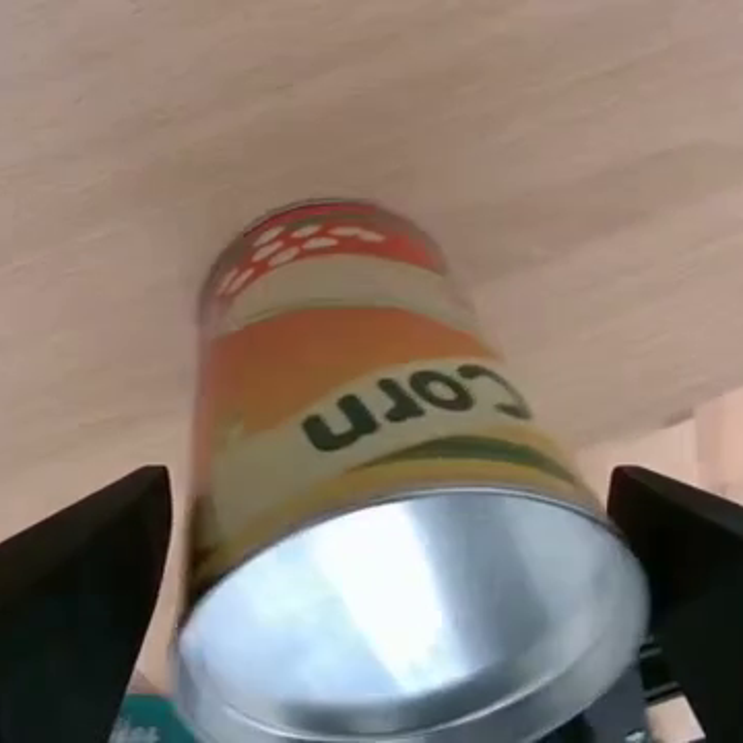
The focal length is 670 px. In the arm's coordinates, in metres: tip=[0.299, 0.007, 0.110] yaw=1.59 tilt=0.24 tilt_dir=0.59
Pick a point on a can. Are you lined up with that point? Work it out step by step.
Can: pixel (417, 605)
Spot straight below the gripper: (403, 490)
Offset right in the picture ≈ -0.003 m
Offset up in the picture ≈ 0.003 m
Picture right, in the arm's axes = (cos(yaw), sin(yaw)) = (cos(1.59), sin(1.59)) = (-0.019, 1.000)
Picture up, in the arm's axes = (-sin(yaw), cos(yaw)) = (-1.000, -0.019)
Move = offset right × picture right + offset up × picture up = -0.003 × (-0.019, 1.000) + 0.003 × (-1.000, -0.019) = (-0.003, -0.003) m
Target = tip + move = (0.299, 0.007) + (-0.003, -0.003) = (0.296, 0.004) m
Distance to move = √((-0.003)² + (-0.003)²) = 0.004 m
Lined up (within 0.02 m)? 0.004 < 0.02, so yes
